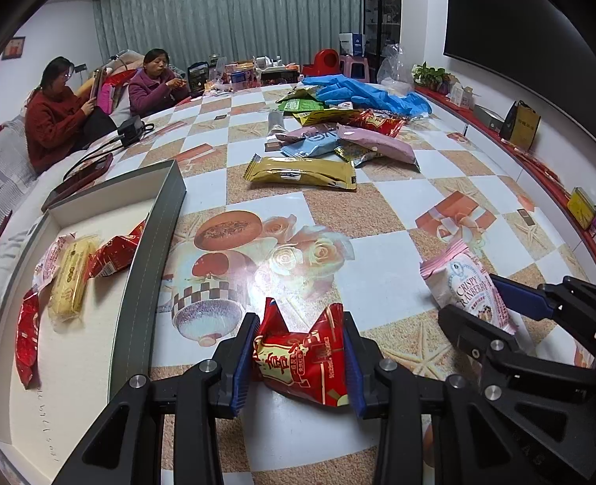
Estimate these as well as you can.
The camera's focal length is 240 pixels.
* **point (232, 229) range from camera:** 6.9 in
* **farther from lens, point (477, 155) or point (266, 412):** Point (477, 155)
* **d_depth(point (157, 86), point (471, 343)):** 43.6 in
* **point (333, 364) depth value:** 3.4 in
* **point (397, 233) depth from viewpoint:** 6.5 in
